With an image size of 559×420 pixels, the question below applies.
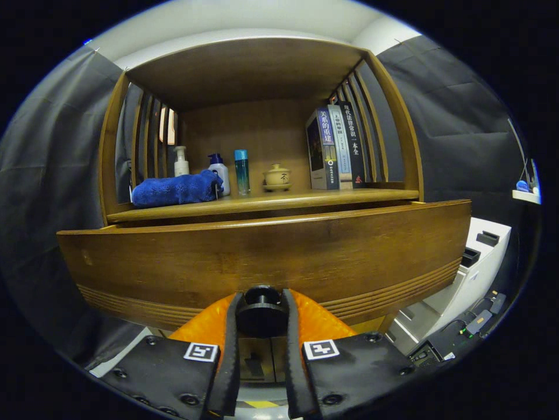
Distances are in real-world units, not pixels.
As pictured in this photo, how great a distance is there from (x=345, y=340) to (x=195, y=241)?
0.462 ft

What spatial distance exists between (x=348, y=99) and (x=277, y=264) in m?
0.54

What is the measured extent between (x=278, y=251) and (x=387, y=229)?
0.11m

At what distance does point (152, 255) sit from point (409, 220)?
26.4 centimetres

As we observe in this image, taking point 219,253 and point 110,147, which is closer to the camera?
point 219,253

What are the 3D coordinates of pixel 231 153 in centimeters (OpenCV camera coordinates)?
(-15.8, -21.8, 60.1)

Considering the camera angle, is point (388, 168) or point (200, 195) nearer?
point (200, 195)

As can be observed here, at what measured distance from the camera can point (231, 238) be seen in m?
0.15

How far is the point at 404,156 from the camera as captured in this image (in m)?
0.29

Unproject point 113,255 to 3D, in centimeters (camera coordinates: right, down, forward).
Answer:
(-18.2, 5.6, 14.5)

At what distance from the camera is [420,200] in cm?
26.8

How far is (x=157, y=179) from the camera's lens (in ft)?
1.05

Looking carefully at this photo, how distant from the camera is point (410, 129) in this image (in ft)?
0.82

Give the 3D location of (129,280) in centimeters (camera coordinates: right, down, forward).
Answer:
(-16.6, 9.0, 14.9)

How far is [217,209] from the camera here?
0.838 feet

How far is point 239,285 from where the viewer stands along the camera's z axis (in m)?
0.16

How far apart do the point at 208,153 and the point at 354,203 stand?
520 millimetres

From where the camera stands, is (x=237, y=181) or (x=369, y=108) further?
(x=237, y=181)

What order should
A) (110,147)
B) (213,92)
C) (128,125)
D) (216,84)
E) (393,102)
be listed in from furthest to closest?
(128,125)
(213,92)
(216,84)
(393,102)
(110,147)

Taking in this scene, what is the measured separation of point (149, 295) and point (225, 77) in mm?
581

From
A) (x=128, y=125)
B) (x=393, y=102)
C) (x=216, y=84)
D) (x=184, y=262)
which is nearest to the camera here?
(x=184, y=262)

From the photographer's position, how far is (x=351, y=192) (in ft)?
1.02

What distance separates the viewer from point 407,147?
0.27m
